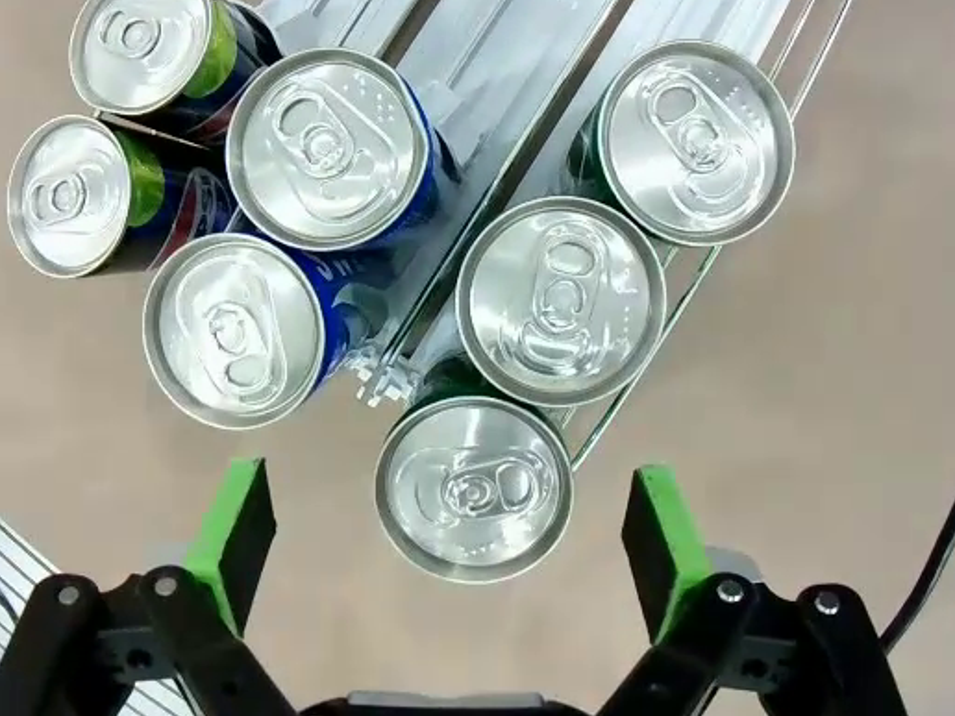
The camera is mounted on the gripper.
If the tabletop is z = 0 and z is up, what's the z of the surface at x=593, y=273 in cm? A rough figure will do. 14 cm
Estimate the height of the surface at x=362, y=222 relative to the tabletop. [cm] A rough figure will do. 14 cm
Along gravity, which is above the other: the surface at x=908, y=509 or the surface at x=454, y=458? the surface at x=454, y=458
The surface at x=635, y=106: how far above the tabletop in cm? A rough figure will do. 14 cm
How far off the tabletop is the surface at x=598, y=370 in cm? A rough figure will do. 14 cm
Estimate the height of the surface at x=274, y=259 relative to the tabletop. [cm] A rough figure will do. 14 cm
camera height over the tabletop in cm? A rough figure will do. 30 cm
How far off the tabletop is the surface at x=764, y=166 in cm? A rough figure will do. 14 cm
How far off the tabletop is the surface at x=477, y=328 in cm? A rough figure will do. 14 cm
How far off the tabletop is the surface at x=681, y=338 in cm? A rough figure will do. 0 cm
